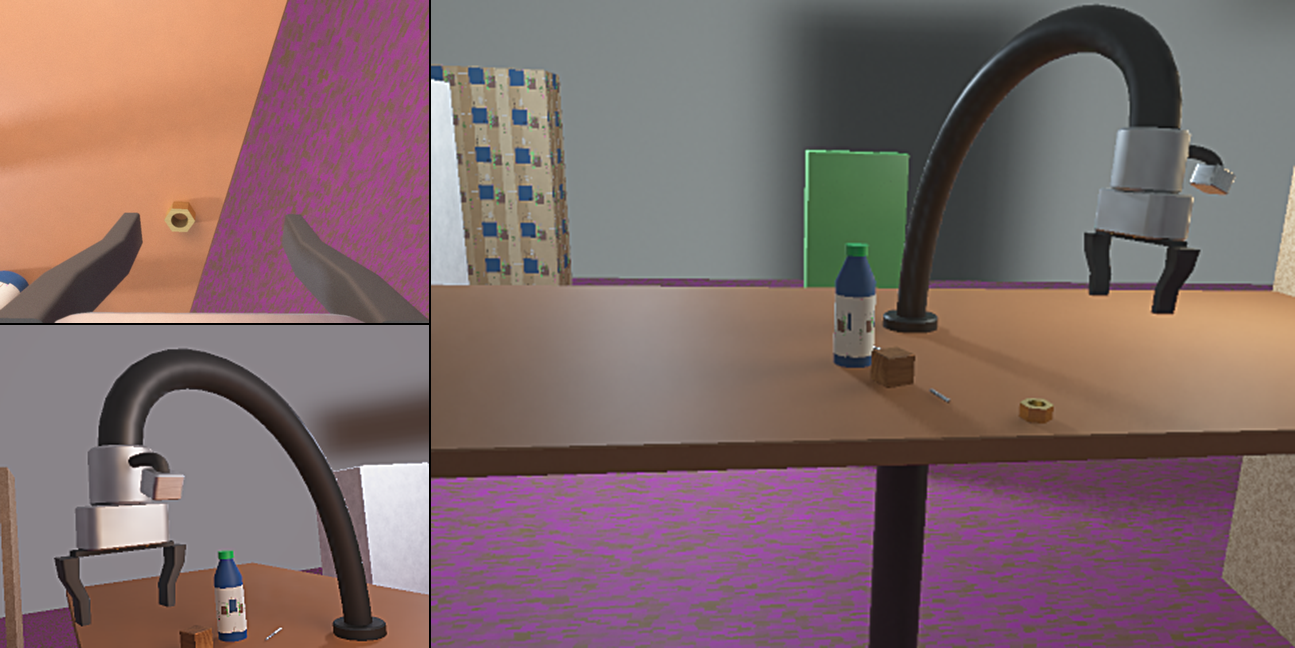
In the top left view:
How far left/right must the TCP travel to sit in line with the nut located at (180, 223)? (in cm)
left: 4.1

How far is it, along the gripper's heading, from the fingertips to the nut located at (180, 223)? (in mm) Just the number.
130

